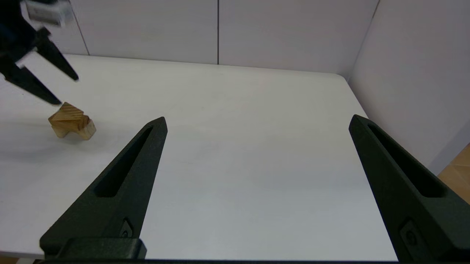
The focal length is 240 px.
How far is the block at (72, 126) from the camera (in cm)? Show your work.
Real span: about 7.2 cm
Edge pixels: (57, 111), (86, 140)
Apparent span = sqrt((86 - 57)^2 + (140 - 111)^2) = 41 px
Depth = focal length * real span / apparent span = 240 * 7.2 / 41 = 42.1 cm
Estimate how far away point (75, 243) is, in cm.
6.1
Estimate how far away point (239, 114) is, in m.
0.53
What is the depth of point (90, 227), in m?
0.07
